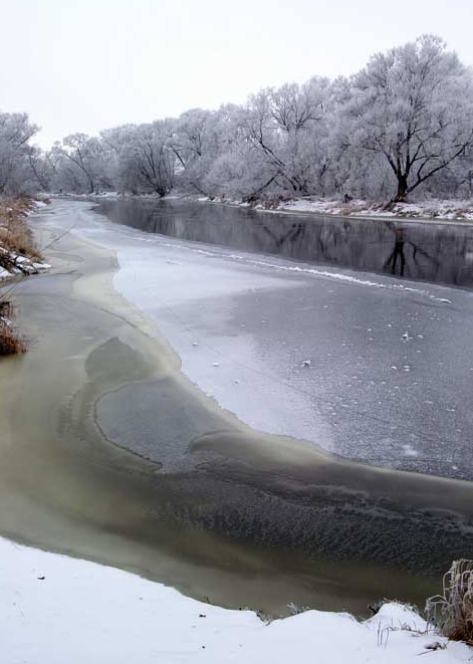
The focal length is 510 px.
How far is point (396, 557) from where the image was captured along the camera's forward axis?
12.2ft

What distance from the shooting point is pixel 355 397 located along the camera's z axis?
6.22 meters

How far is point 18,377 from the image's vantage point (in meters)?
7.24

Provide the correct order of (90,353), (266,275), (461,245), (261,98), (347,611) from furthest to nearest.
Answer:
(261,98) > (461,245) > (266,275) > (90,353) > (347,611)

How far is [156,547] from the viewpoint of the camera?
3.81 m

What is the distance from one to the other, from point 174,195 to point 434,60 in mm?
44086

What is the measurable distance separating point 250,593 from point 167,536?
34.9 inches

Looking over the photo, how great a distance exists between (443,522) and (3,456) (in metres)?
4.16

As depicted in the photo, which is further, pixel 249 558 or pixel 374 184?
pixel 374 184

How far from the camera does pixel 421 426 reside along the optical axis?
5526 millimetres

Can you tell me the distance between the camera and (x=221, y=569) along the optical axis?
3.59m

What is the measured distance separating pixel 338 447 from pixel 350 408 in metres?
0.89

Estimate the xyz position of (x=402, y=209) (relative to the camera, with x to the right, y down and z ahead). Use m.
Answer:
(10.47, -7.74, 31.90)

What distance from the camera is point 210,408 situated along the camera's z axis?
6.06 metres

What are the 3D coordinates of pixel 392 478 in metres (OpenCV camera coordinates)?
(1.42, 1.34, 4.64)

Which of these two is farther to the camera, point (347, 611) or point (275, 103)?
point (275, 103)

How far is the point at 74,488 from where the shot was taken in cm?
463

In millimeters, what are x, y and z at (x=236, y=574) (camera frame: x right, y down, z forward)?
(0, 1685, 3543)

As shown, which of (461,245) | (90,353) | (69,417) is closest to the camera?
(69,417)

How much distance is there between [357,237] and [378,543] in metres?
20.6

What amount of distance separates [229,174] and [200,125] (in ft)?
71.1

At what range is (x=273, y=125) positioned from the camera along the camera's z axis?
150 ft
